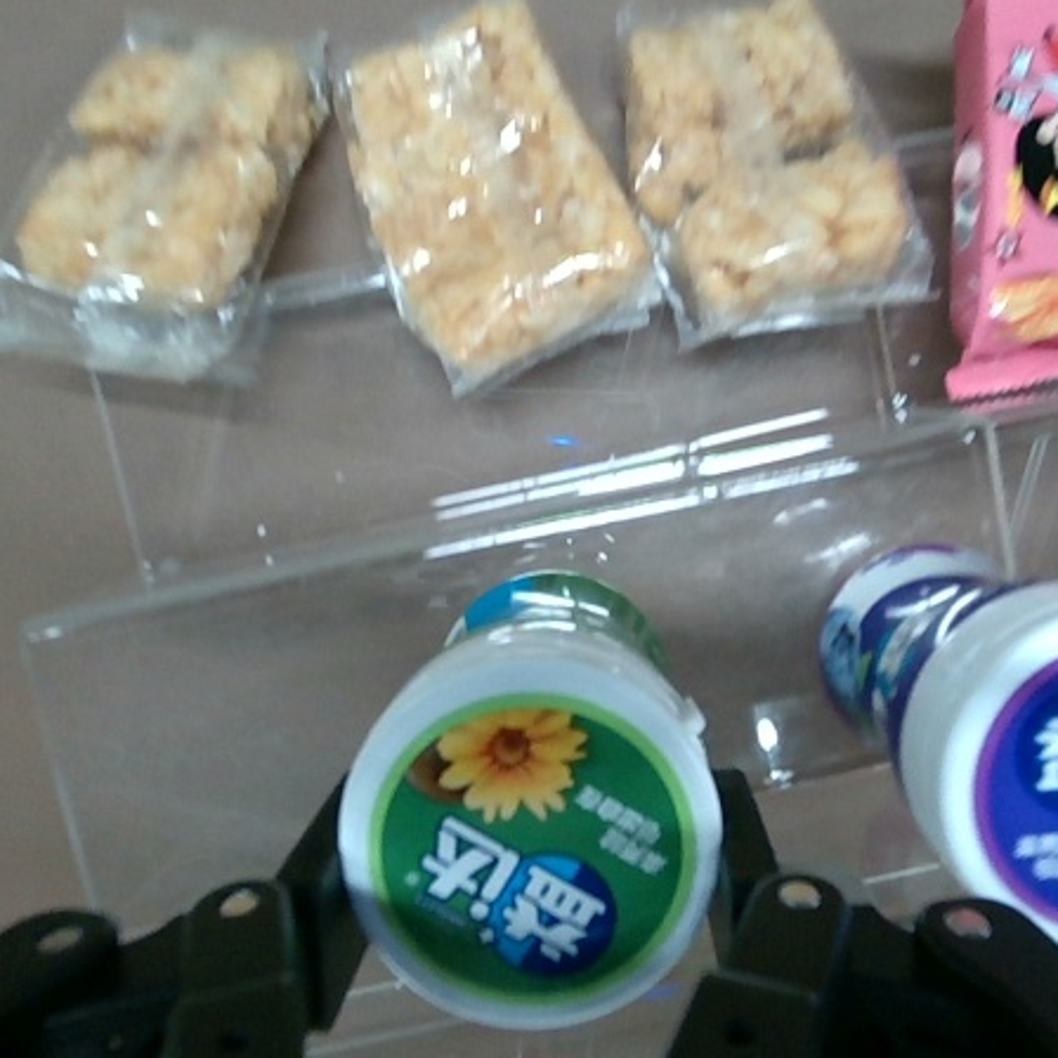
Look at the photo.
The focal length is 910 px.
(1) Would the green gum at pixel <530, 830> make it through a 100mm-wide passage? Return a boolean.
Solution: true
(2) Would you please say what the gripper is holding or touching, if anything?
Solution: The gripper is holding a white-lidded bottle with a green label on top.
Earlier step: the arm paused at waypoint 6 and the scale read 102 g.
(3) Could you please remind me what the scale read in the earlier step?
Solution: 102 g
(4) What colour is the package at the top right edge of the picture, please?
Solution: Pink
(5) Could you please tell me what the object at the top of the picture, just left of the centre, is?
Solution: A crispy snack bar in clear wrapping
